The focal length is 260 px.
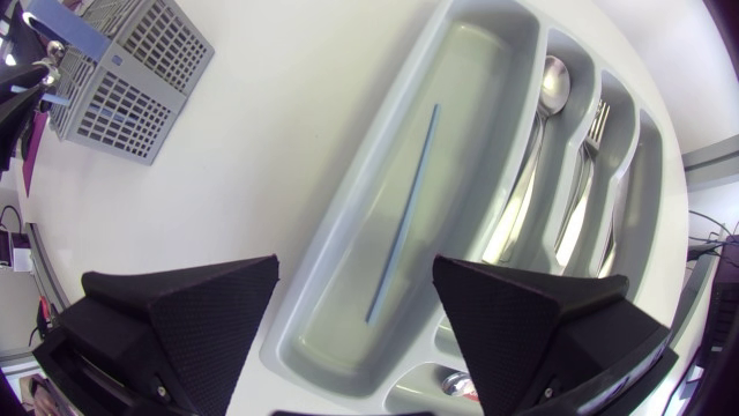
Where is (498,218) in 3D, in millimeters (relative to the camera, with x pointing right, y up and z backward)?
(81, -14, -138)

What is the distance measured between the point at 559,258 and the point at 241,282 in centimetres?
23.2

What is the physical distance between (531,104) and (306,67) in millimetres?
184

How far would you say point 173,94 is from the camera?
18.7 centimetres

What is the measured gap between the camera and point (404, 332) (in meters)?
0.157

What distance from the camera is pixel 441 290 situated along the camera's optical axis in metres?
0.104

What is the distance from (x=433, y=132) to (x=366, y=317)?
149 mm

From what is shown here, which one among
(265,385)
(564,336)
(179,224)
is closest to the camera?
(564,336)

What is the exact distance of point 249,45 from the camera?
220mm

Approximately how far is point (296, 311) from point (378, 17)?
261mm

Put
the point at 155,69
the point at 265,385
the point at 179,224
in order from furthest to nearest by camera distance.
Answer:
the point at 179,224
the point at 265,385
the point at 155,69

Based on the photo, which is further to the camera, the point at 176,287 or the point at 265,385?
the point at 265,385

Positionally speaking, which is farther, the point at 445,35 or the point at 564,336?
the point at 445,35

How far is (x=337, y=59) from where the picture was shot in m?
0.211

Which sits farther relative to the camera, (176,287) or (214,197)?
(214,197)

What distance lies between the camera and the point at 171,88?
0.180 meters

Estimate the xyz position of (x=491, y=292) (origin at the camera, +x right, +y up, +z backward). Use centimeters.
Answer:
(4.1, -3.0, -7.0)

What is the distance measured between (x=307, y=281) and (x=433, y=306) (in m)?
0.076

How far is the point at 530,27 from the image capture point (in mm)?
155

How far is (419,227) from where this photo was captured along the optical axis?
0.187 metres

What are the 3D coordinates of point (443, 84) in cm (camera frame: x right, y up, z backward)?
(7.1, 9.2, -20.0)

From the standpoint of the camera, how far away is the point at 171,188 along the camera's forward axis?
0.205 m

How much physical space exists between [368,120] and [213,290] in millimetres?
169
